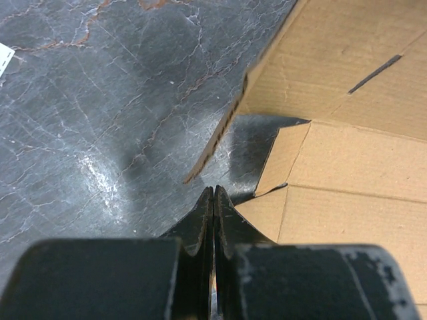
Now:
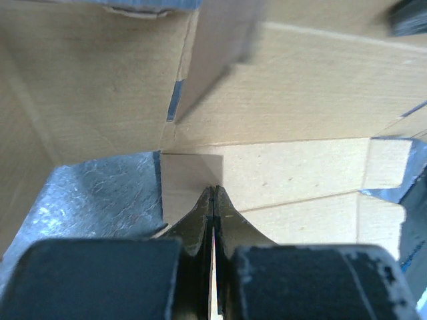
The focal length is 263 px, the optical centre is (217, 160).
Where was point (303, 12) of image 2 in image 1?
out of view
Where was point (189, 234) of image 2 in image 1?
on the gripper
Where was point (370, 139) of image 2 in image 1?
out of view
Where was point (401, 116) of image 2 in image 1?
out of view
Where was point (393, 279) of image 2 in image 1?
on the gripper
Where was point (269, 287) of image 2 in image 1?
on the gripper
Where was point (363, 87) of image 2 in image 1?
out of view
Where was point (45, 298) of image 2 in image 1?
on the gripper
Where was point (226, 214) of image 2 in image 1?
on the gripper
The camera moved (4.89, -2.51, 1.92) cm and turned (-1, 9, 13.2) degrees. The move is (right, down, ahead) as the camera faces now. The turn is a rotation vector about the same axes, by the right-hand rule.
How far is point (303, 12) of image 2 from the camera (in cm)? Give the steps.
In image 1: out of view, so can't triangulate
Estimated depth ≈ 8.6 cm
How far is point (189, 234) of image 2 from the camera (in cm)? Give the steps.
In image 1: it moves with the camera, so can't triangulate
Estimated depth ≈ 8.2 cm
